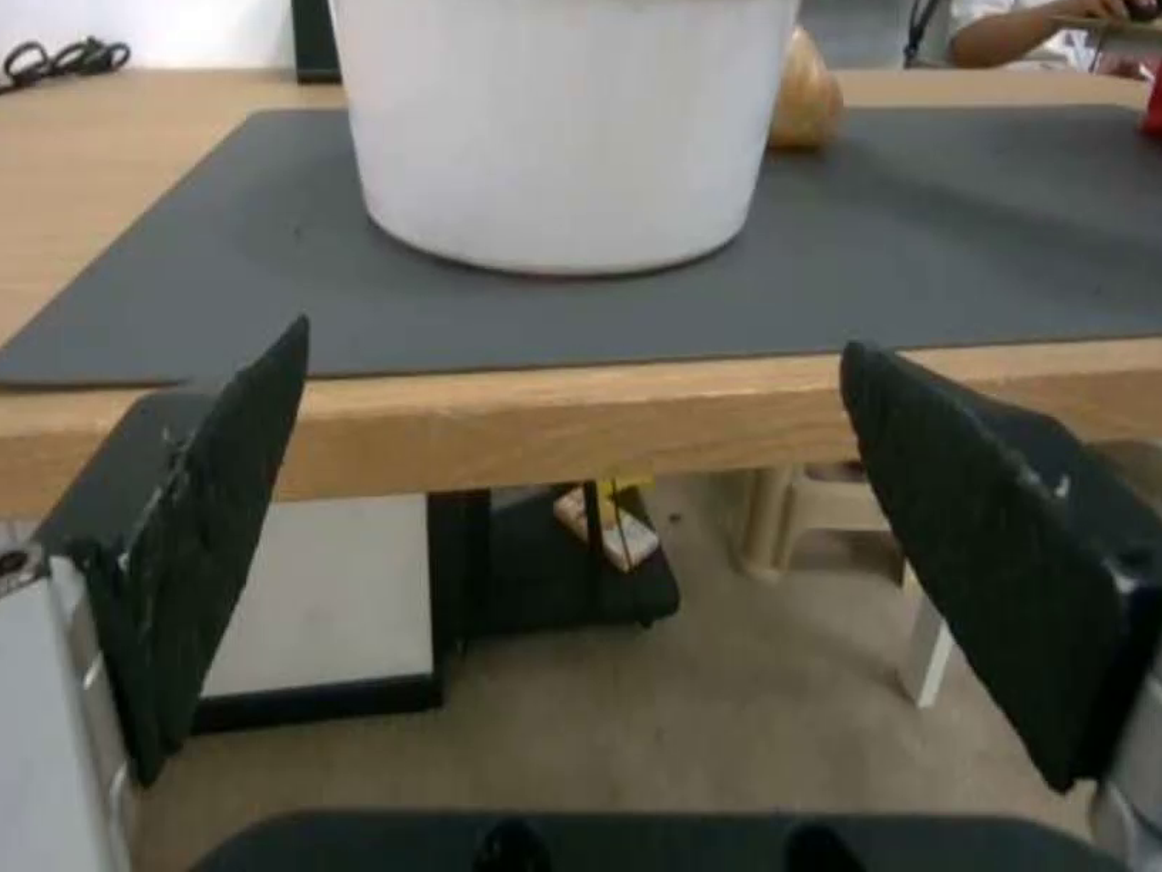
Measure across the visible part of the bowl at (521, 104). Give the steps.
Real size ≈ 18.5 cm
Edge pixels: (346, 97), (771, 116)
Apparent size = √((771 - 346)² + (116 - 97)²) = 425 px
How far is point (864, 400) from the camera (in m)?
0.118
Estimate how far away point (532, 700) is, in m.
1.137
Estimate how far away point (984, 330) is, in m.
0.272
